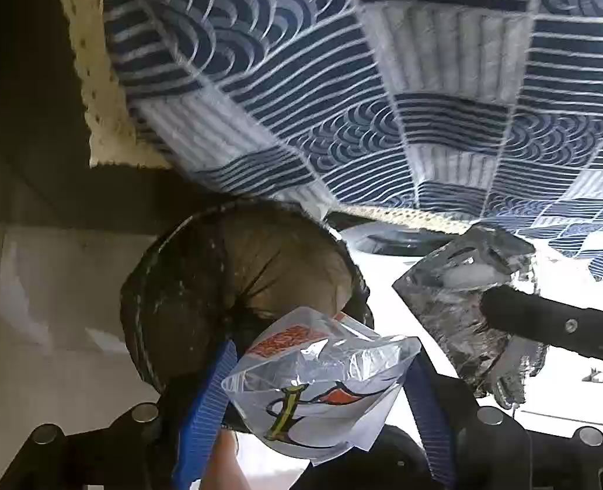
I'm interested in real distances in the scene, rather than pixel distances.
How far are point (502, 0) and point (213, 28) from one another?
0.11 m

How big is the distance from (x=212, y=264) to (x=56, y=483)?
15.17 inches

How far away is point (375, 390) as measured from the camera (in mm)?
88

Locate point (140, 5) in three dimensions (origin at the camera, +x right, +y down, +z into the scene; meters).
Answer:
(-0.059, -0.086, 0.099)

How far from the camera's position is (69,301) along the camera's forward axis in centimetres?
70.2

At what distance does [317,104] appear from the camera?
19.1 cm

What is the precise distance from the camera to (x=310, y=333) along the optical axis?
0.315 ft

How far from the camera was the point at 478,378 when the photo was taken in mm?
154

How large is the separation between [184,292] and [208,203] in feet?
0.41

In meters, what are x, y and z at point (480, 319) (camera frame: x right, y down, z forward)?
(0.082, 0.034, 0.148)

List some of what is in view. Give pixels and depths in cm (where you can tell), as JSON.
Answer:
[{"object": "blue wave-patterned cloth", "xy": [377, 41], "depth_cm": 14.9}, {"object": "foil bag", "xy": [459, 315], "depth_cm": 15.3}, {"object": "round trash bin", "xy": [237, 298], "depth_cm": 47.1}, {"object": "crumpled clear snack bag", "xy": [319, 391]}]

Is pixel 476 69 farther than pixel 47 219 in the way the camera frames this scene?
No

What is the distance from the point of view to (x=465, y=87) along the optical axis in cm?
17.0

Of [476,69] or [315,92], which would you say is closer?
[476,69]

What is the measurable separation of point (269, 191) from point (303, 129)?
8.9cm

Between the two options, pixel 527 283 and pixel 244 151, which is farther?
pixel 244 151

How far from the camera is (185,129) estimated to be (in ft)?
0.61

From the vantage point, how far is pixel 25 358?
2.074ft
